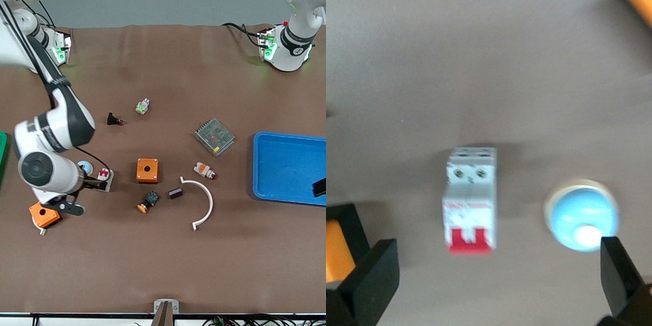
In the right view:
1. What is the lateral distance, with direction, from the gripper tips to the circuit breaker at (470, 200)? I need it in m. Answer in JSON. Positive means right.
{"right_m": -0.026}
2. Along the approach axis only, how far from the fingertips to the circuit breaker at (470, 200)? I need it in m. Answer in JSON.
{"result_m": 0.088}
